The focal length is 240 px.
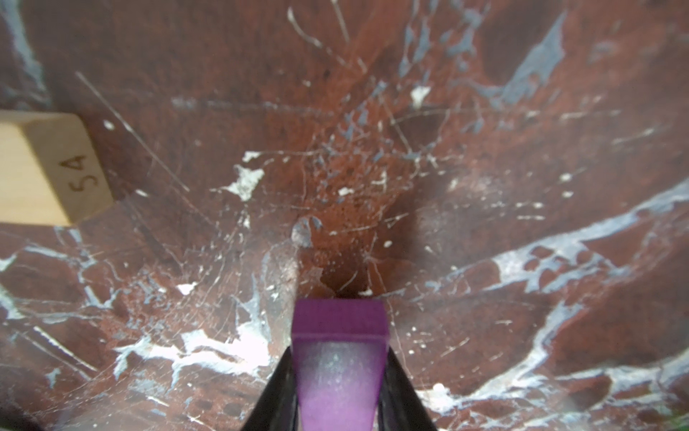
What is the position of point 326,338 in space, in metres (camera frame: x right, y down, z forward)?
(-0.004, 0.034, 0.072)

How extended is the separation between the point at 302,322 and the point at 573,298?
0.315 ft

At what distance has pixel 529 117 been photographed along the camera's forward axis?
61 millimetres

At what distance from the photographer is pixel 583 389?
0.109 metres

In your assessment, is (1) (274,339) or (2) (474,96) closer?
(2) (474,96)

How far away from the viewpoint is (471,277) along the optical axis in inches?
3.30

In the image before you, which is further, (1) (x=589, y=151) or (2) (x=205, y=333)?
(2) (x=205, y=333)

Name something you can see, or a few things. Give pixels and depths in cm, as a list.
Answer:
- purple brick (340,325): 7.4 cm

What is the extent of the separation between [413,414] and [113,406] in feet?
0.566

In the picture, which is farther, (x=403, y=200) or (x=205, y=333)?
(x=205, y=333)

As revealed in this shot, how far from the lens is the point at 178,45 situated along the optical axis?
57 millimetres

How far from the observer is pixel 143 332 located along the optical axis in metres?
0.105

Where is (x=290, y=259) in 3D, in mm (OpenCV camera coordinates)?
(-17, 14, 84)

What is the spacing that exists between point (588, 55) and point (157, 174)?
114 millimetres

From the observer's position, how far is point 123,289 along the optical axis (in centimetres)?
9.4

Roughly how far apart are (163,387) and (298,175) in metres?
0.134

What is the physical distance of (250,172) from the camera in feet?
0.231

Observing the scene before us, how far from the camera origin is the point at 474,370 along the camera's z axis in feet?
0.349
